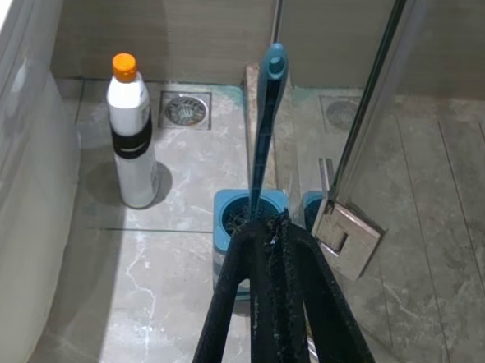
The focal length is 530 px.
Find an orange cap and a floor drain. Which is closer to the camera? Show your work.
Orange cap: at (127, 69), depth ≈ 65.7 cm
Floor drain: at (186, 107), depth ≈ 96.1 cm
Compare the depths: 65.7 < 96.1
Closer: orange cap
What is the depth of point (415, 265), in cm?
46.8
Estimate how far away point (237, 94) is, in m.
0.986
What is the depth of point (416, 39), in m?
0.331
